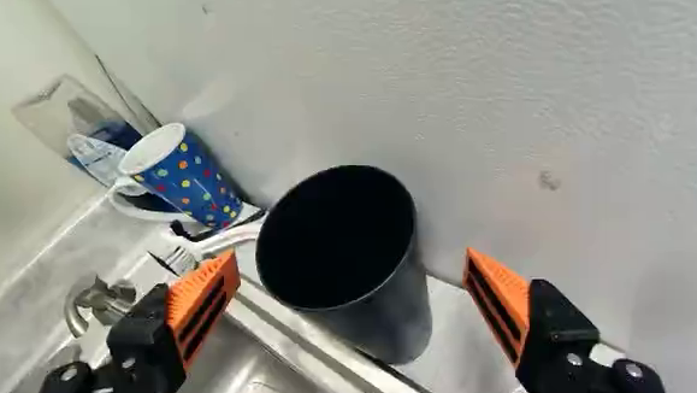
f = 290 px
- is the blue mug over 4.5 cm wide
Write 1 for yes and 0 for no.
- 1
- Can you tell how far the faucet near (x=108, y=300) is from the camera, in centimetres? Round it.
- Depth: 37 cm.
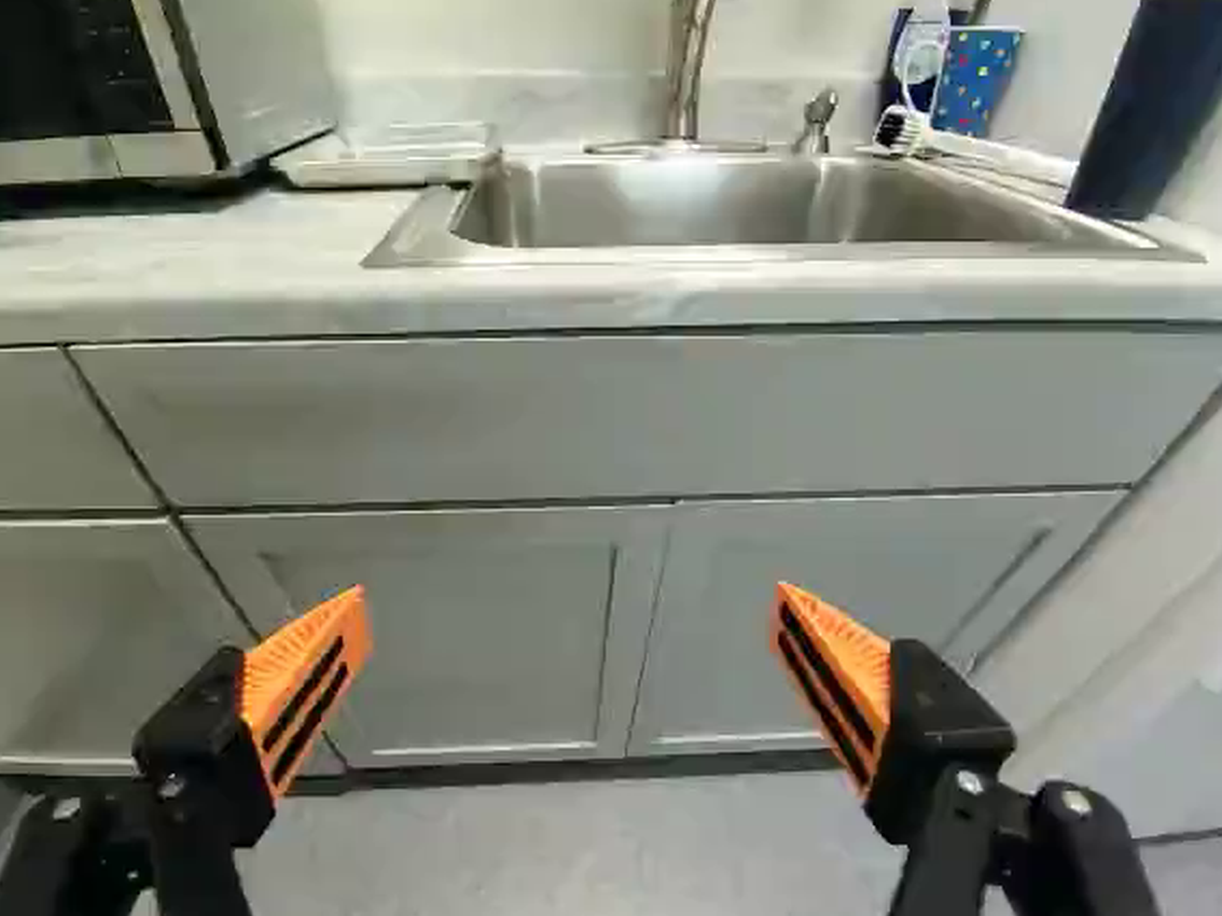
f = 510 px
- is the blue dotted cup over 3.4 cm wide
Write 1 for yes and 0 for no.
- 1
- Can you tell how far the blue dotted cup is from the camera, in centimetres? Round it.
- Depth: 61 cm.
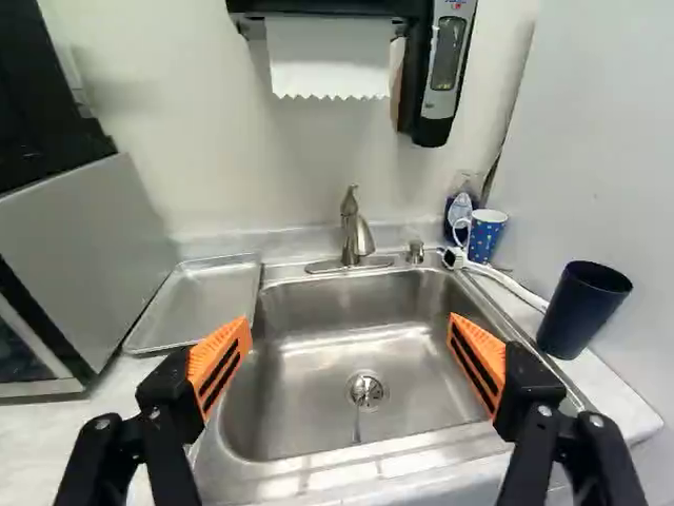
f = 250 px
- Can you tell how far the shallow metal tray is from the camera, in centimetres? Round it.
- Depth: 63 cm.
